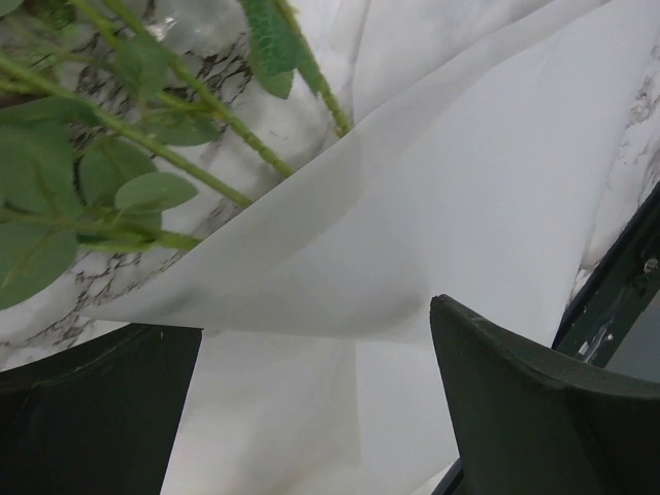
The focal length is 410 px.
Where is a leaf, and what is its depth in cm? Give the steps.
Pixel: (157, 191)
Edge pixels: (116, 195), (195, 188)
Apparent size = sqrt((195 - 116)**2 + (195 - 188)**2) = 79 px
Actual size ~ 3.1 cm
Depth = focal length * actual size / apparent size = 410 * 3.1 / 79 = 16.1 cm
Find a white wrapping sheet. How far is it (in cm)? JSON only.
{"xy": [324, 386], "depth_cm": 26.5}
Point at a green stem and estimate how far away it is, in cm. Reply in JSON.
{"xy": [136, 26], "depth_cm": 14.9}
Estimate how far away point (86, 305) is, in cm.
17.9
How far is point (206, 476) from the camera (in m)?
0.239
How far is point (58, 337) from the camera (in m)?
0.176
